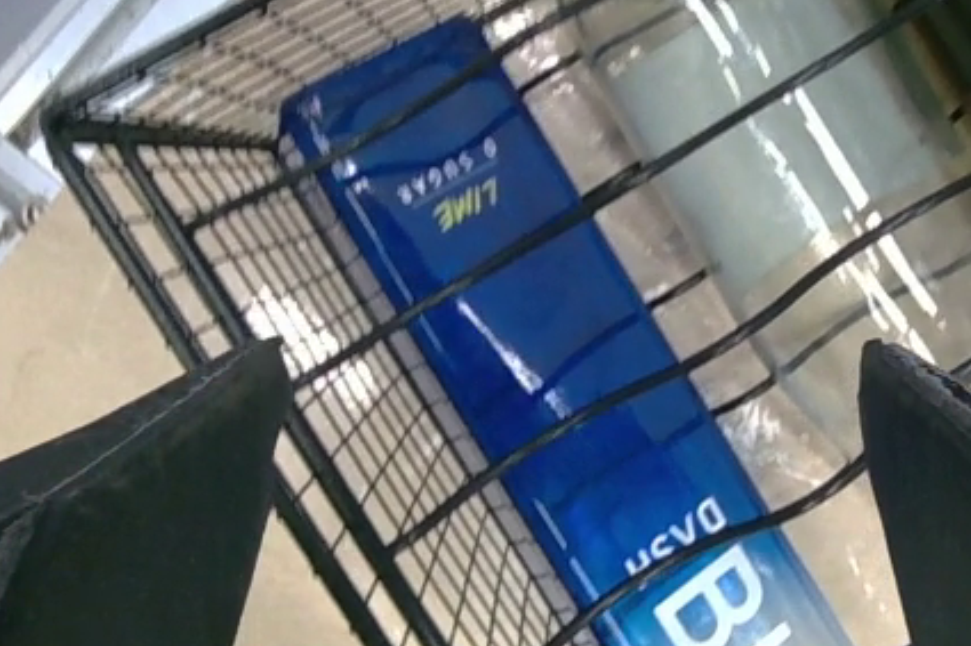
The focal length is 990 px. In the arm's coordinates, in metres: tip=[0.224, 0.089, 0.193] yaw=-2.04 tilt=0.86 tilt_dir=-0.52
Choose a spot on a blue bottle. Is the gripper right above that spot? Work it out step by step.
Blue bottle: at (547, 336)
Where the gripper would land: (564, 293)
Offset right in the picture ≈ -0.004 m
Offset up in the picture ≈ -0.011 m
Picture right, in the arm's axes = (cos(yaw), sin(yaw)) = (cos(-2.04), sin(-2.04)) = (-0.452, -0.892)
Picture up, in the arm's axes = (-sin(yaw), cos(yaw)) = (0.892, -0.452)
Move = offset right × picture right + offset up × picture up = -0.004 × (-0.452, -0.892) + (-0.011) × (0.892, -0.452) = (-0.008, 0.009) m
New position = tip + move = (0.224, 0.089) + (-0.008, 0.009) = (0.216, 0.098) m
Distance to move = √((-0.008)² + 0.009²) = 0.012 m
Lined up (within 0.02 m)? 0.012 < 0.02, so yes
